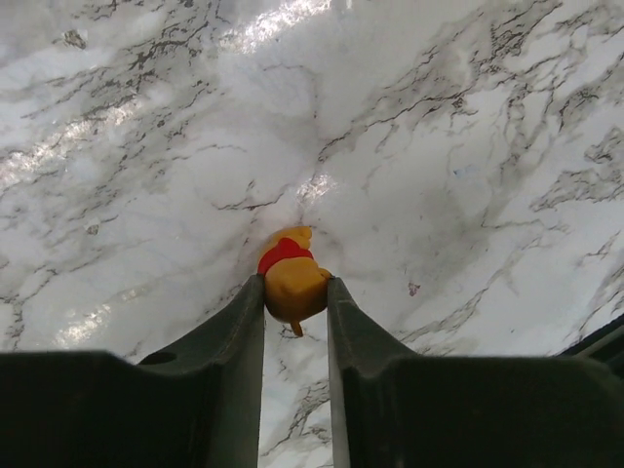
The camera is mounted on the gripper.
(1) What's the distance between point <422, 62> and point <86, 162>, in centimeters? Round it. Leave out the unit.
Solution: 15
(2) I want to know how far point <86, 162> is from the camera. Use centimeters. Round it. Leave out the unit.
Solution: 15
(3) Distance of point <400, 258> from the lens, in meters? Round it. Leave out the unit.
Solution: 0.20
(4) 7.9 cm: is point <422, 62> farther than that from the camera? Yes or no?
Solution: yes
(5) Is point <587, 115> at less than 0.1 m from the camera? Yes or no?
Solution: no
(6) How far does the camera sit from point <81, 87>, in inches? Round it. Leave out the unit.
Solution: 5
